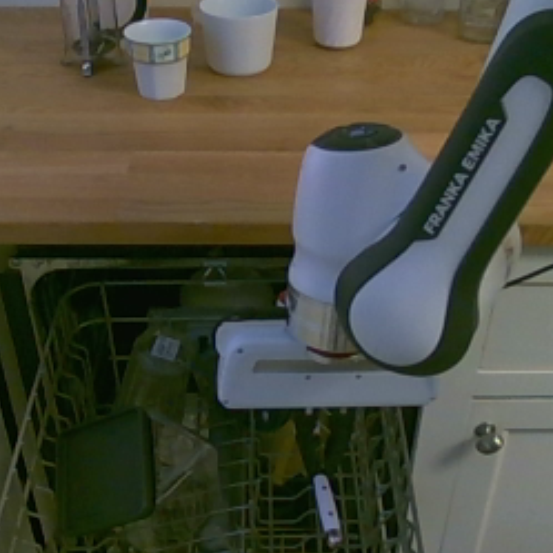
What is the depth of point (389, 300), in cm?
57.8
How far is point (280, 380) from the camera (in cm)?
77.2
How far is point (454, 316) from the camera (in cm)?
56.9
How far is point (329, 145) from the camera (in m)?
0.659
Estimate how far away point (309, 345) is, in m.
0.733
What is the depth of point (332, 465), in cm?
83.7
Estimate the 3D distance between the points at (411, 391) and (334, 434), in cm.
8.4
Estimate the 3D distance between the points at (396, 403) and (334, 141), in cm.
25.6
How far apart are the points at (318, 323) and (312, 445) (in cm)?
15.6
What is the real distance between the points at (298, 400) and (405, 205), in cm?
21.2
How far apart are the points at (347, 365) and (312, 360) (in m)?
0.032
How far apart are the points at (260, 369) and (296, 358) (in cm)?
3.2
